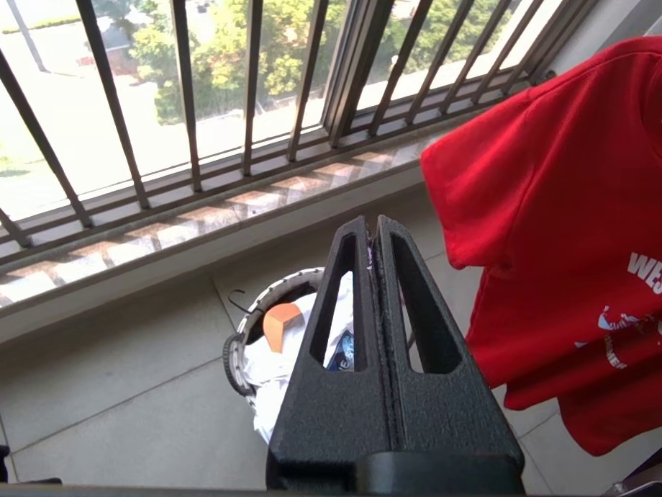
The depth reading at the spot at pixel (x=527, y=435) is 4.6 feet.
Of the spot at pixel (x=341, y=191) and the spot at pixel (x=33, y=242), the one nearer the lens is the spot at pixel (x=33, y=242).
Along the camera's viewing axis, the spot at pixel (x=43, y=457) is 3.8 feet out.
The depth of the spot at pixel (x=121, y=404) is 4.0 feet.
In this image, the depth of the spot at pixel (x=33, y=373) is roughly 4.1 feet.
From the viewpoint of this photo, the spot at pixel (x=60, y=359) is 4.1 feet away.
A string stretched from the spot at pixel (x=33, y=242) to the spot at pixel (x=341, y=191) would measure 2.7 feet.
